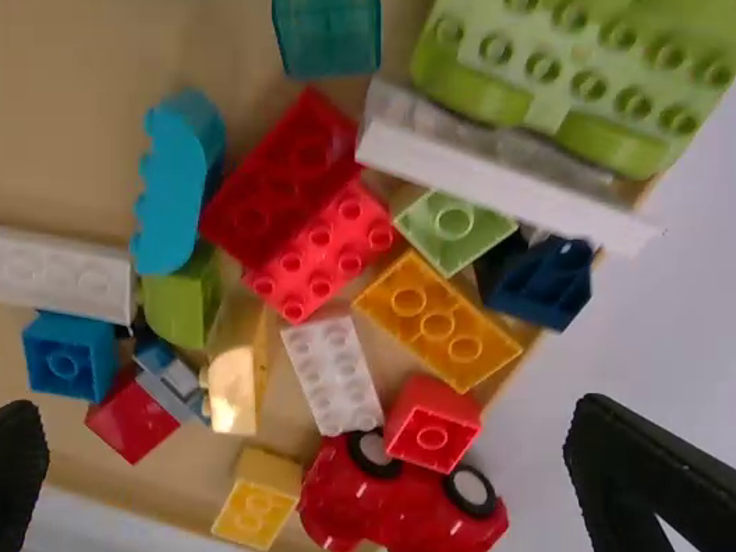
[request] How far does the hand need to go straight ahead to be even with the yellow block @ (x=264, y=496), in mm? Leave out the unit.
[reply] 113
[request] quick check: the yellow block @ (x=264, y=496) left or right of the tool tip
[reply] left
[request] What distance is the green block @ (x=583, y=45) from the robot's fingertips, in mm? Leave out the unit.
[reply] 140
